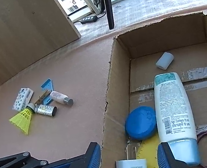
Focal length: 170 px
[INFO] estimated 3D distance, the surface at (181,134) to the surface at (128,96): 12.1 centimeters
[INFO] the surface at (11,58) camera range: 59.9 centimeters
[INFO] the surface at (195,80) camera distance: 22.7 centimeters
